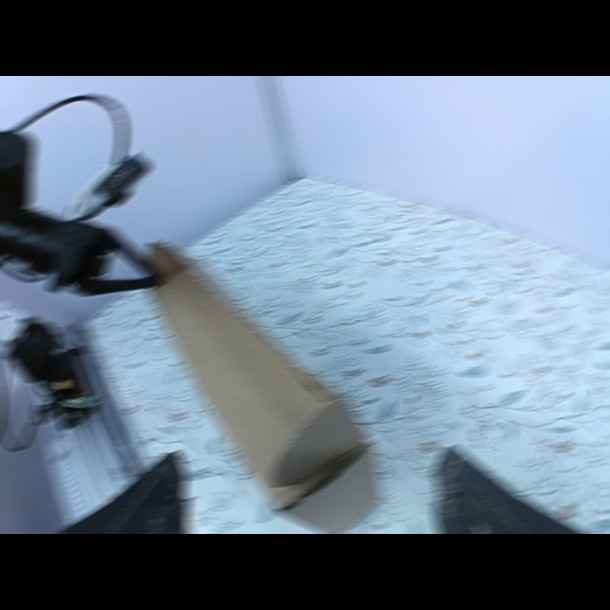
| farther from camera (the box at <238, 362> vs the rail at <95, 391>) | The rail. |
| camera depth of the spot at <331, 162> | 31.7 in. |
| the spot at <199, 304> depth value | 11.1 in. |
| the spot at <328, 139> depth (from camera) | 29.9 in. |
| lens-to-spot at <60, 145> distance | 18.6 in. |
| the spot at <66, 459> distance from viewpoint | 14.6 in. |
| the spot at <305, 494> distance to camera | 6.3 in. |
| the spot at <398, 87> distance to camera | 21.0 in. |
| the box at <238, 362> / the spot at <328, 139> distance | 27.6 in. |
